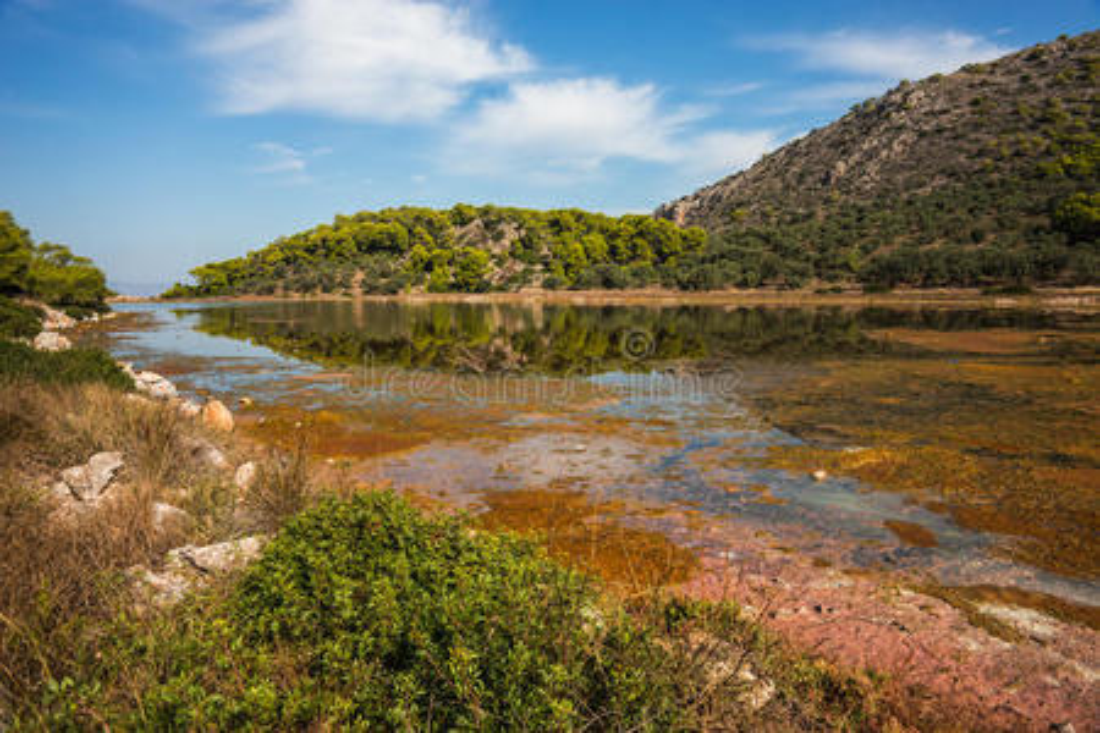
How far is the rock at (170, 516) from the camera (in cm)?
505.9
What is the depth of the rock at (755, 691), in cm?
328.8
